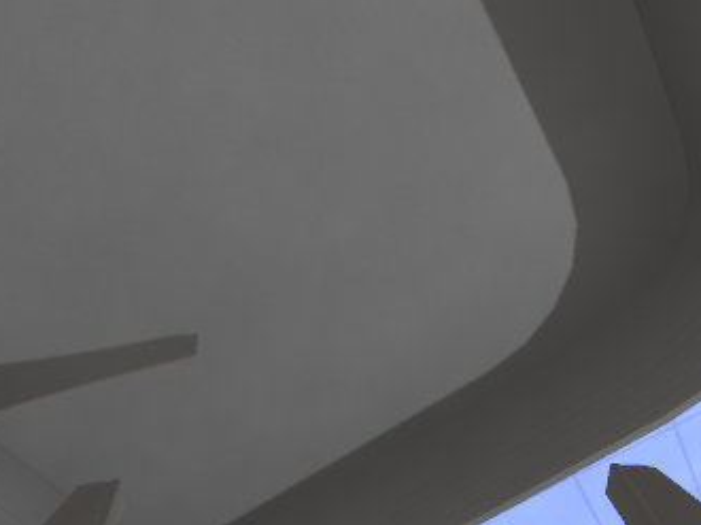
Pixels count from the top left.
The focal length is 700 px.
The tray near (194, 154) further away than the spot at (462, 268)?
no
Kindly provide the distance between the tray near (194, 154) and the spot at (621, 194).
10.0 centimeters
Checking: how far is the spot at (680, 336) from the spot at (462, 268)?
5.3 centimeters
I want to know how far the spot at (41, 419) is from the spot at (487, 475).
11.1 centimeters
